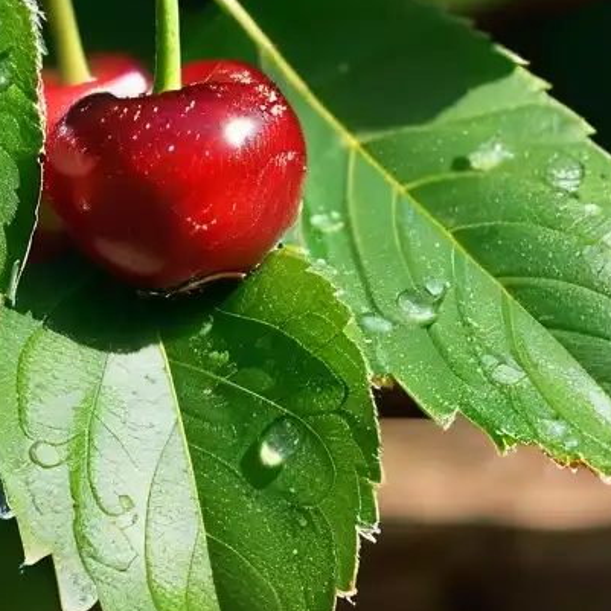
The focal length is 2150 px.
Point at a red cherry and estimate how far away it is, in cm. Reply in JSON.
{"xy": [180, 177], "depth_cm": 19.0}
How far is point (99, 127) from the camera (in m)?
0.20
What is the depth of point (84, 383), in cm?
19.9
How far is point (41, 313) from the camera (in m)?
0.20
